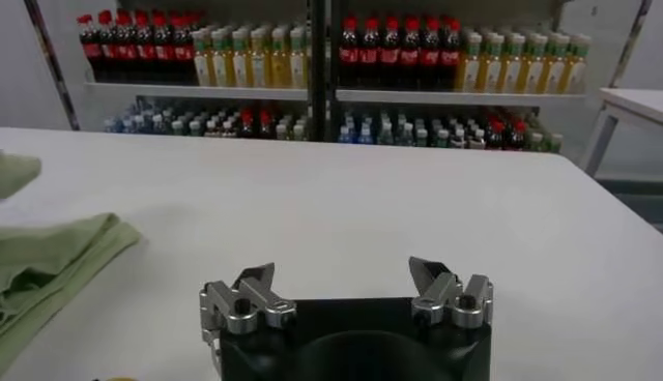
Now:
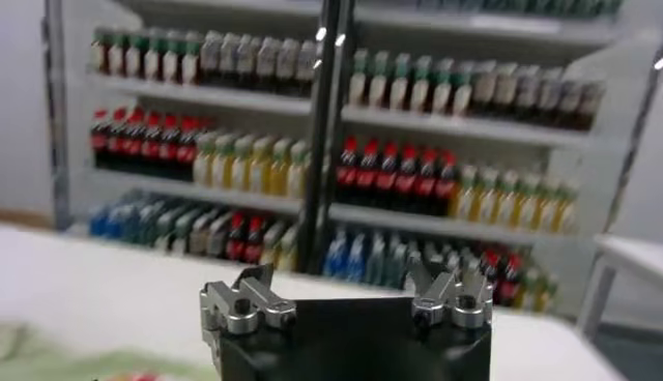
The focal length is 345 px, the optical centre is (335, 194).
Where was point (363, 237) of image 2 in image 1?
[370, 120]
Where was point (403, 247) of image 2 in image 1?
[410, 125]
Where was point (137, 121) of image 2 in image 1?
[125, 23]
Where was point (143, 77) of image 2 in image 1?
out of view
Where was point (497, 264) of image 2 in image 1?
[502, 132]
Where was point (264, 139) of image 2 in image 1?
[261, 28]
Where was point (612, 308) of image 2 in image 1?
[611, 164]
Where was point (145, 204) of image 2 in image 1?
[154, 113]
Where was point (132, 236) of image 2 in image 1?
hidden
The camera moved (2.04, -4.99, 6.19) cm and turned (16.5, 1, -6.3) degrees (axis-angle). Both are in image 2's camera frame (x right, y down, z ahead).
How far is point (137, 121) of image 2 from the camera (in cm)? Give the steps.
In image 1: (125, 23)
Lens distortion: small
With the camera's turn undone = (125, 23) rotated by (-16.5, -1, 6.3) degrees = (151, 113)
Disparity in x = 151 - 137 = 14 px
Pixels from centre = 151 - 335 = -184 px
Depth = (focal length · move right - pixels from centre · move ahead) / disparity = (345 · 2.04 - (-184) · 6.19) / 14 = (703.8 - (-1138.96)) / 14 = 1842.76 / 14 = 131.6 cm
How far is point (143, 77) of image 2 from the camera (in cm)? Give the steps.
In image 1: out of view, so can't triangulate
Depth ≈ 129.0 cm
